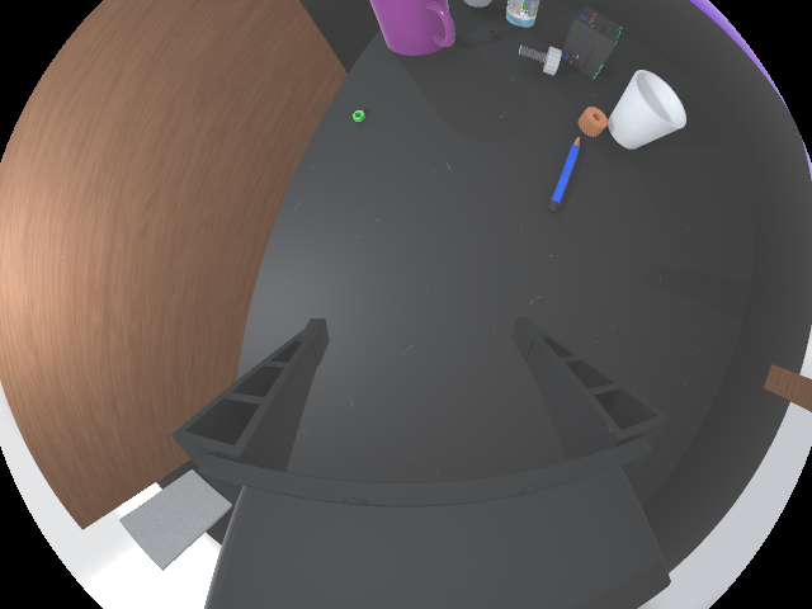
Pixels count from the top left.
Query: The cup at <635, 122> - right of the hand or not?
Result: Yes
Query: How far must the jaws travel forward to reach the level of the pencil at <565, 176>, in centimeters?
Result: About 15.5 centimeters, forward only.
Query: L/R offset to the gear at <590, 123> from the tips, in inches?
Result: Should be 7.6 inches to the right.
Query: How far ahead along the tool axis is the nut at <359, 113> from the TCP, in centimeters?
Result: It's 23.1 centimeters.
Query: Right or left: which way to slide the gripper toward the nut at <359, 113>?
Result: I'm going with left.
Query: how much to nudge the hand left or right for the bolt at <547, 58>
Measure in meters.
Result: Close to 0.156 meters to the right.
